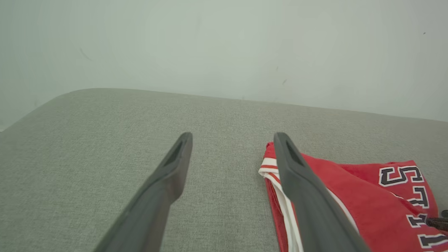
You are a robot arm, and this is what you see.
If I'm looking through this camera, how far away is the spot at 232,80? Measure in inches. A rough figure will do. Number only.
24
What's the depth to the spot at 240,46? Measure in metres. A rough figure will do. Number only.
0.55
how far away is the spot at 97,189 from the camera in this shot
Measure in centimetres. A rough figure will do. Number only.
22
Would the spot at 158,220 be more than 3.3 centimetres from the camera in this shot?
yep
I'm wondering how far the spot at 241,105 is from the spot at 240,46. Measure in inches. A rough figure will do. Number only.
9
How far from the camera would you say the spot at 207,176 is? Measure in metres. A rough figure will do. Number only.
0.25
